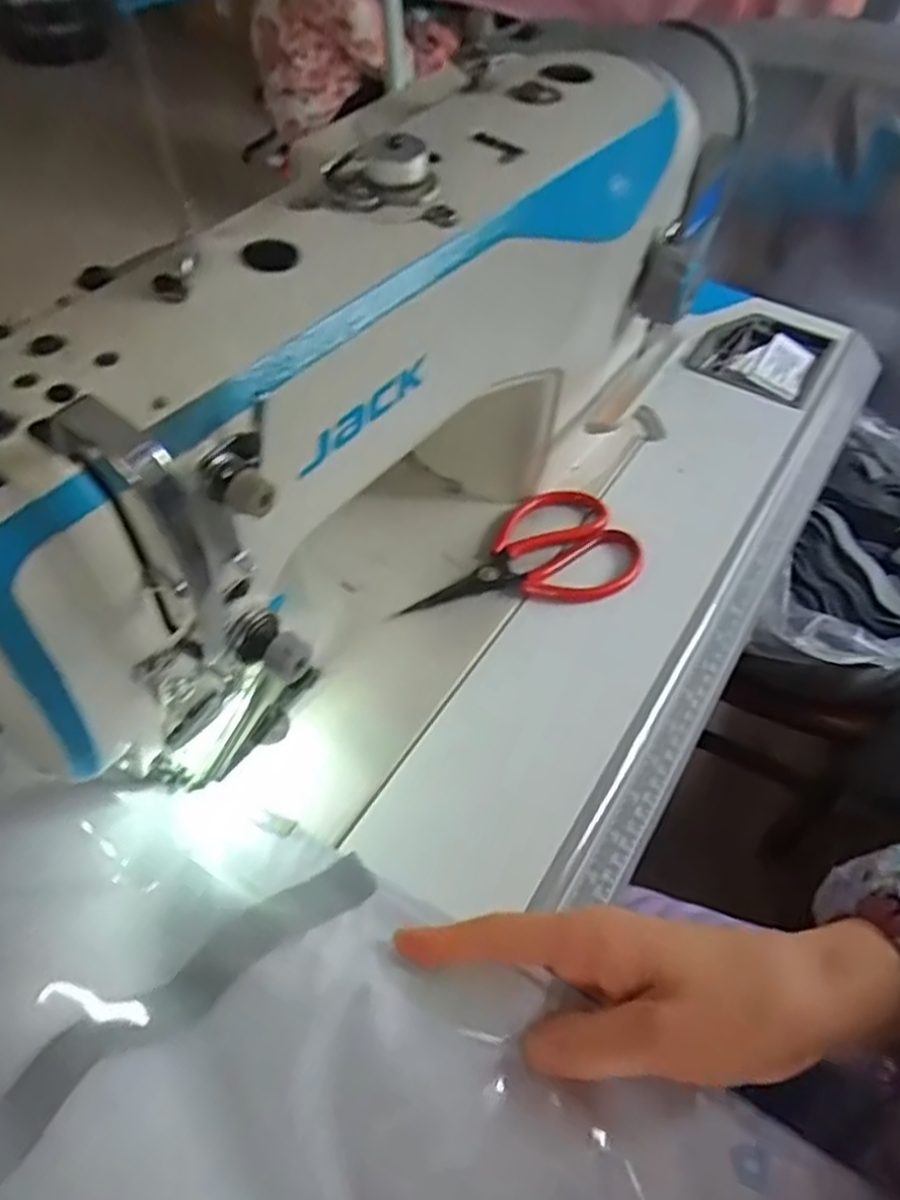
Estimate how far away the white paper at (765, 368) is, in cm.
63.5
